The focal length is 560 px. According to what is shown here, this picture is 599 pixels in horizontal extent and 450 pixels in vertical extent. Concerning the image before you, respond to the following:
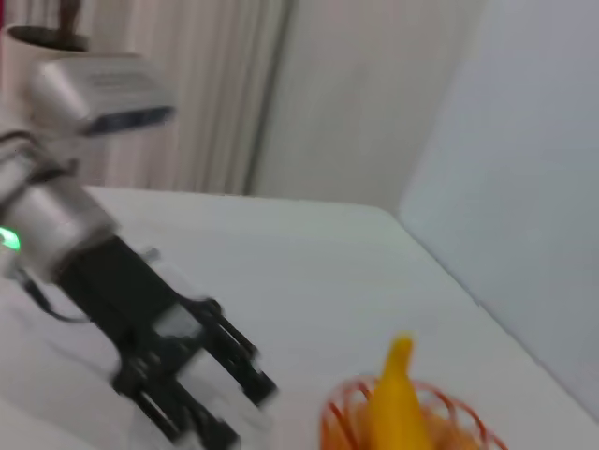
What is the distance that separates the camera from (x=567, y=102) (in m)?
0.561

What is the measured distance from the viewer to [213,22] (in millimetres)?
1266

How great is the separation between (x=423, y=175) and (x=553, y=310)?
279 millimetres

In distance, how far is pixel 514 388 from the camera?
517mm

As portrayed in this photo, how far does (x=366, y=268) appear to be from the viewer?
0.633m

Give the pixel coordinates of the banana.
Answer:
(392, 404)

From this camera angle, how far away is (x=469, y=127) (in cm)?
70.0

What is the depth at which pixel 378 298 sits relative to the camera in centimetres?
59.1

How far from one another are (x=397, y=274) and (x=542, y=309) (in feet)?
0.501

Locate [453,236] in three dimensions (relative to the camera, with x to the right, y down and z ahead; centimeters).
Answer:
(18.6, 1.3, 71.5)

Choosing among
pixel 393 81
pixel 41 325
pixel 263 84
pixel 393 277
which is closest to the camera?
pixel 41 325

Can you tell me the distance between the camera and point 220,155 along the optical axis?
1.458 metres

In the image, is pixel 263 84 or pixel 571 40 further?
pixel 263 84

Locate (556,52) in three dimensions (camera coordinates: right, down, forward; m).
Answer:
(0.254, -0.175, 0.580)

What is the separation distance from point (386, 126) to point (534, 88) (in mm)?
326

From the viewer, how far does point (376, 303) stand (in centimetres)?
57.9

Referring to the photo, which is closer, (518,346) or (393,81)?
(518,346)

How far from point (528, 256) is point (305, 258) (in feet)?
0.774
